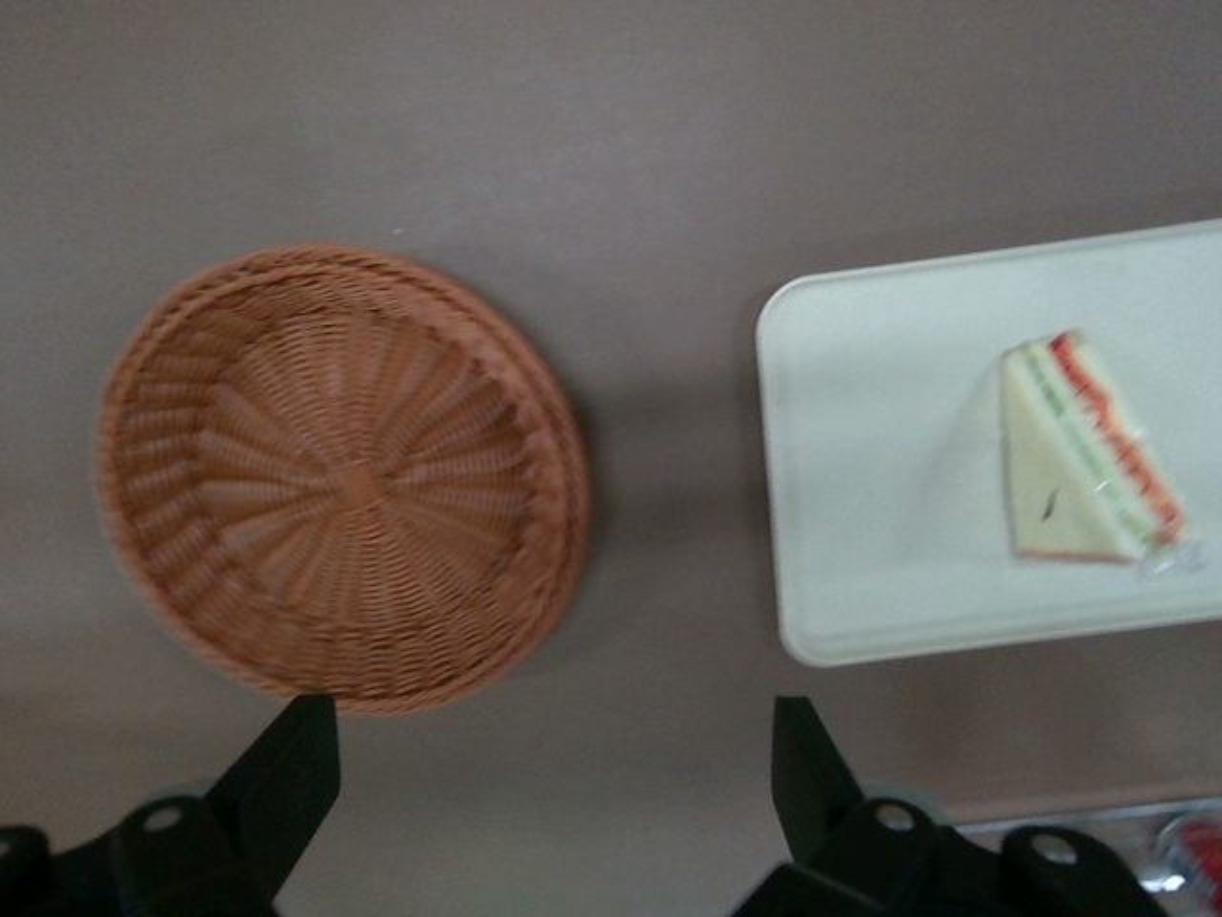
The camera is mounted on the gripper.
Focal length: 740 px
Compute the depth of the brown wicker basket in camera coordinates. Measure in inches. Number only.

18.7

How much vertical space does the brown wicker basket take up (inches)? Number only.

2.3

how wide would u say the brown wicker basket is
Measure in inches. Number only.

11.3

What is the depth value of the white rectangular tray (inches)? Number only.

19.7

